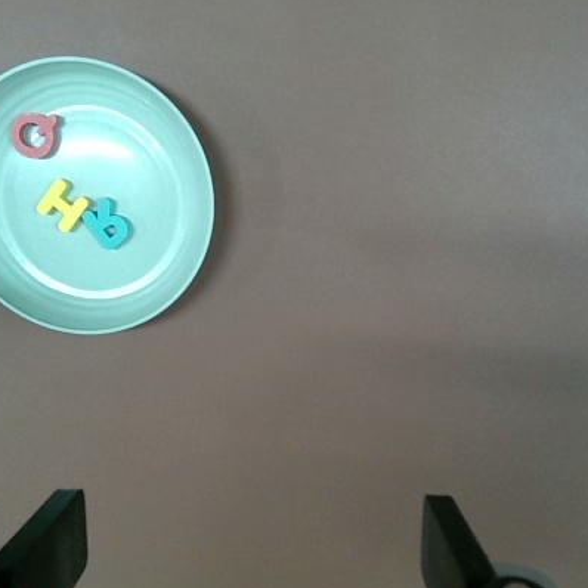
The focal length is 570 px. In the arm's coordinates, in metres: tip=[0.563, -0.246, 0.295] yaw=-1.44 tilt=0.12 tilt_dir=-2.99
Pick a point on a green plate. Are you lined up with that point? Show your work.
Green plate: at (127, 148)
Spot straight below the gripper: (277, 306)
Offset right in the picture ≈ -0.108 m
Offset up in the picture ≈ 0.123 m
Picture right, in the arm's axes = (cos(yaw), sin(yaw)) = (cos(-1.44), sin(-1.44)) = (0.130, -0.991)
Picture up, in the arm's axes = (-sin(yaw), cos(yaw)) = (0.991, 0.130)
Move = offset right * picture right + offset up * picture up = -0.108 * (0.130, -0.991) + 0.123 * (0.991, 0.130) = (0.108, 0.123) m
Target = tip + move = (0.563, -0.246) + (0.108, 0.123) = (0.671, -0.123) m
Length of the move = sqrt(0.108^2 + 0.123^2) = 0.164 m
Lined up (within 0.02 m)? 0.164 >= 0.02, so no
